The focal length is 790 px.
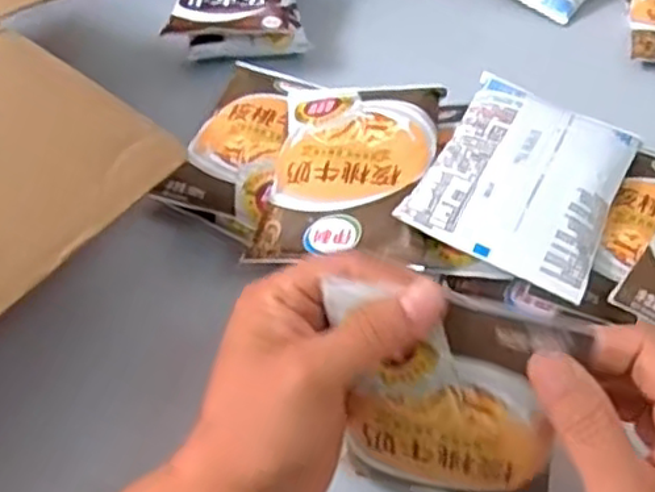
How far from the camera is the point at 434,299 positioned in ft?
0.931

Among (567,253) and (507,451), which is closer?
(507,451)

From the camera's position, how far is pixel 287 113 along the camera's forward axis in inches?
19.47

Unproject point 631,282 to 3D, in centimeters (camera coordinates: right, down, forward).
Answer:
(14.8, 1.8, 38.3)

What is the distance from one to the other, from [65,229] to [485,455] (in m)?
0.214

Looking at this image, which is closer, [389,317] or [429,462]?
[389,317]

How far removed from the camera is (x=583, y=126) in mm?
438

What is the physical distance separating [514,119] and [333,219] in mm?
117

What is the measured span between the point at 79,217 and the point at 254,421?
0.510 feet

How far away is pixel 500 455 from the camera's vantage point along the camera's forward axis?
12.38 inches

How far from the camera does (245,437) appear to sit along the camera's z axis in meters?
0.275

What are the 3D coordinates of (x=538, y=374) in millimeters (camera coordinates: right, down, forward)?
(74, 45, 277)

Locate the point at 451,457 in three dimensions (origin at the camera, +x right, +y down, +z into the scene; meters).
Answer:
(0.052, 0.088, 0.326)

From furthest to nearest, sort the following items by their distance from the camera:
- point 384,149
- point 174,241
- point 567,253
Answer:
point 174,241 > point 384,149 > point 567,253

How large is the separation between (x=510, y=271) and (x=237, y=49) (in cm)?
32.4

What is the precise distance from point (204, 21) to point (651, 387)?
459 mm

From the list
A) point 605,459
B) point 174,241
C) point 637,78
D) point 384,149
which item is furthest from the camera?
point 637,78

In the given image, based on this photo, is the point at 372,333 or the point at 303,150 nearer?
the point at 372,333

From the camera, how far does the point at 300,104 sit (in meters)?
0.486

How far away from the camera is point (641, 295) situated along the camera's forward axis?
0.379 meters

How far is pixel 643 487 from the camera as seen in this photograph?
0.253 meters

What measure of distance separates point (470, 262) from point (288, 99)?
0.165 m

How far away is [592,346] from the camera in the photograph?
0.905 ft
